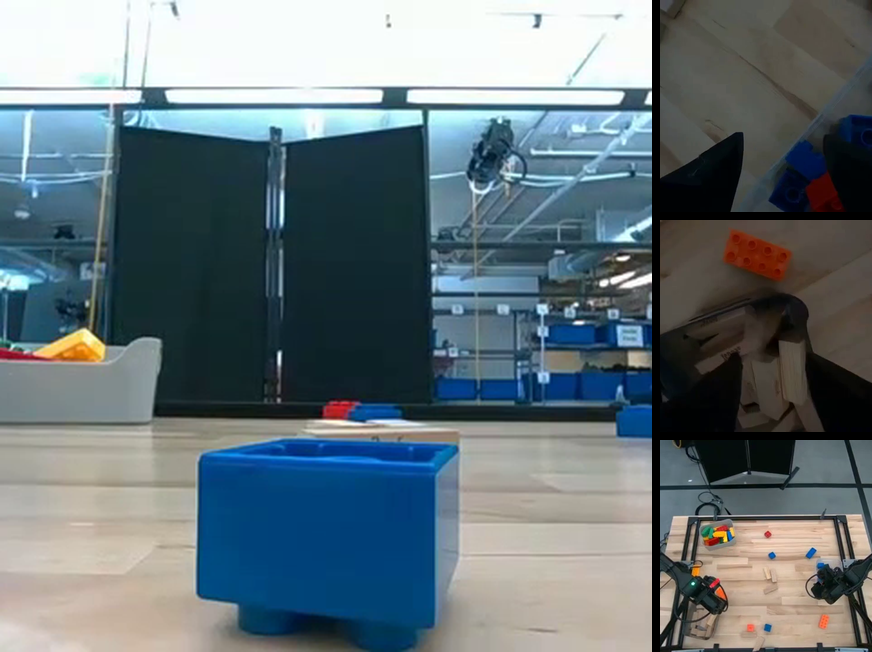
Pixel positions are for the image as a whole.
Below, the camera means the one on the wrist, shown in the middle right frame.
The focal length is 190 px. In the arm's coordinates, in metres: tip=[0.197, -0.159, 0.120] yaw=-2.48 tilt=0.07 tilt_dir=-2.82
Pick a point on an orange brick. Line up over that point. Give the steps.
Orange brick: at (758, 254)
Where the gripper would land: (763, 318)
Gap right in the image ≈ -0.003 m
Gap up in the image ≈ 0.056 m
Image right, in the arm's axes = (cos(yaw), sin(yaw)) = (cos(-2.48), sin(-2.48)) = (-0.789, -0.614)
Image up, in the arm's axes = (-sin(yaw), cos(yaw)) = (0.614, -0.789)
Move = gap right × image right + gap up × image up = -0.003 × (-0.789, -0.614) + 0.056 × (0.614, -0.789) = (0.037, -0.042) m
New position = tip + move = (0.197, -0.159) + (0.037, -0.042) = (0.234, -0.201) m
Distance to move = √(0.037² + (-0.042)²) = 0.056 m
Lined up to begin with (within 0.02 m)? 0.056 ≥ 0.02, so no
